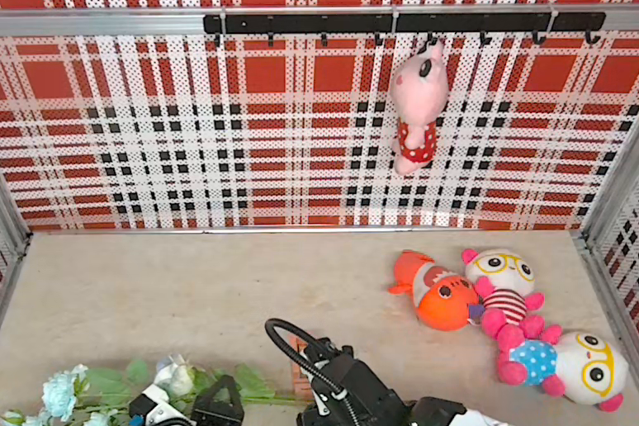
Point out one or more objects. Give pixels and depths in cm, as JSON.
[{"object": "pink hanging plush toy", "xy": [419, 82], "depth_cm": 91.6}, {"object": "black hook rail", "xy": [539, 23], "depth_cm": 90.0}, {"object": "pink striped owl plush", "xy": [505, 282], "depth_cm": 106.4}, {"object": "orange fish plush toy", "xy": [443, 300], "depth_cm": 101.3}]
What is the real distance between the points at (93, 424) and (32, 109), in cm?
58.3
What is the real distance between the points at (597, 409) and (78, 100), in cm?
100.2
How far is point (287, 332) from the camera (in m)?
0.723
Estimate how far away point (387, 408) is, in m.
0.652
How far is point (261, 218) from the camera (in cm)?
127.8
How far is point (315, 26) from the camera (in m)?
0.909
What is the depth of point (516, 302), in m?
1.045
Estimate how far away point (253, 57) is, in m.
0.984
